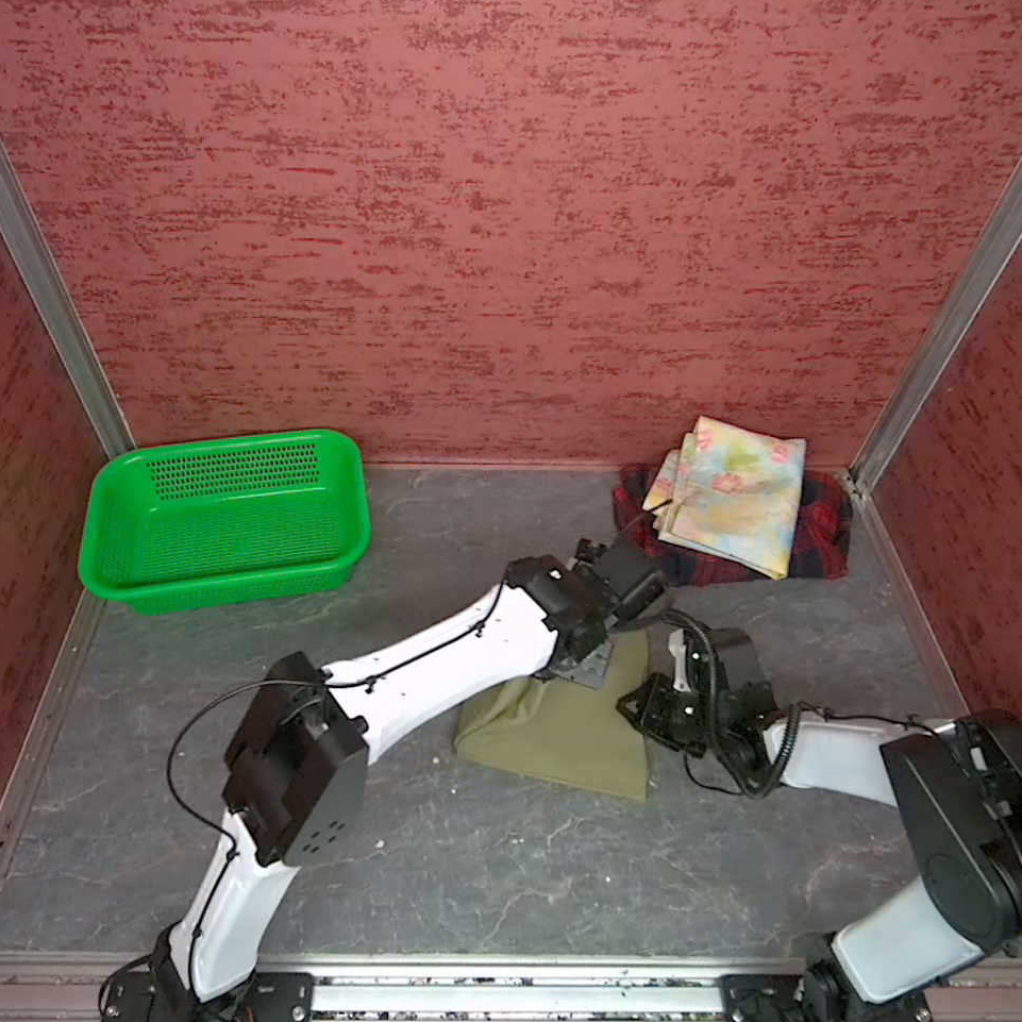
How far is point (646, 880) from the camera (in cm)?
84.3
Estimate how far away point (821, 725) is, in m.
0.648
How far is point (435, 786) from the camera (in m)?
0.908
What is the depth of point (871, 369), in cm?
113.8
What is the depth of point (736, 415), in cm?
119.3
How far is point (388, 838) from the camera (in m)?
0.866
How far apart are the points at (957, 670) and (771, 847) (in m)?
0.423
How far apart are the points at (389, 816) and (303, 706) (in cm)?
39.4
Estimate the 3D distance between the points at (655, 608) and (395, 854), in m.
0.482
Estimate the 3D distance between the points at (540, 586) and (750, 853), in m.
0.474
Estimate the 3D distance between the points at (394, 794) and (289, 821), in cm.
40.8
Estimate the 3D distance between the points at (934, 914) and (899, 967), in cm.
13.0
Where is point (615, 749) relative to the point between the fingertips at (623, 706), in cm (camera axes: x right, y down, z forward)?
-2.4, 3.5, -6.9
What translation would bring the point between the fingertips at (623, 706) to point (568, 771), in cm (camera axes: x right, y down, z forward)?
-7.9, 6.1, -6.9
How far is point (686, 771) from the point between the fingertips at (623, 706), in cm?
13.9
